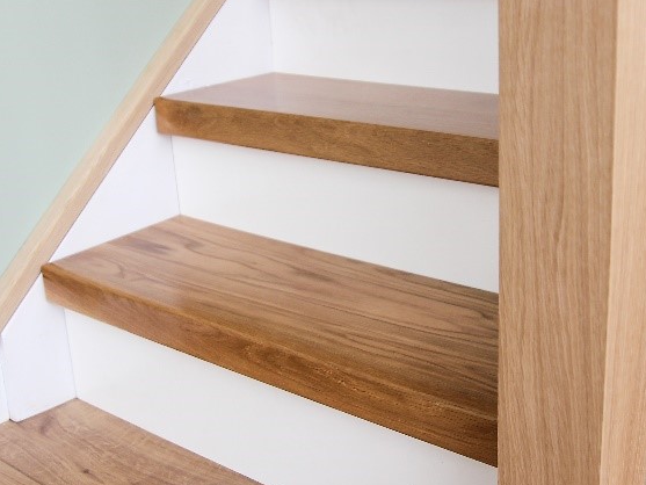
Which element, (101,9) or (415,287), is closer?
(415,287)

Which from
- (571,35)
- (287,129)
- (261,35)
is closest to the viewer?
(571,35)

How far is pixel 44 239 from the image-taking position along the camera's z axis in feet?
4.57

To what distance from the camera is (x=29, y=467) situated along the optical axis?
1.28 meters

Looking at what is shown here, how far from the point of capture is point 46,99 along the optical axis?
1381mm

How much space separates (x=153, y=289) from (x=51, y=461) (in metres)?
0.28

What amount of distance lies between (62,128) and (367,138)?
1.61 ft

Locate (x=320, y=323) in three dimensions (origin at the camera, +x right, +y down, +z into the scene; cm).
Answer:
(0, 10, 111)

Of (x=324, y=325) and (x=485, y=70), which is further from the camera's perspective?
(x=485, y=70)

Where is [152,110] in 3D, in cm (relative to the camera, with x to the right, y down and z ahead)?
(-27, -21, 150)

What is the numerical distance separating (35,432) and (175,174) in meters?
0.46

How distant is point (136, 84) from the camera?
4.88ft

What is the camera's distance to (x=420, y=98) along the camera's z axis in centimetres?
136

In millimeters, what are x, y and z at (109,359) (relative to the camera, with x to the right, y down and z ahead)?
(-311, 170, 1383)

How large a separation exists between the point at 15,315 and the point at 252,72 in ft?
1.91

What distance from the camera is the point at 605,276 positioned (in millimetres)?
669

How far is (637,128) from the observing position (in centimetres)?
67

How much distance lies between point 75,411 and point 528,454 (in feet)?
2.84

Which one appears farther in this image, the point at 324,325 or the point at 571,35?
the point at 324,325

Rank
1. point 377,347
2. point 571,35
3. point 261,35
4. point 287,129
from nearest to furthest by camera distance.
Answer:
point 571,35
point 377,347
point 287,129
point 261,35

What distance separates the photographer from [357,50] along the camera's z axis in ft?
5.00

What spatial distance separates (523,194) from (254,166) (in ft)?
2.46

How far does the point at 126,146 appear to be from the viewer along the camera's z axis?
57.8 inches
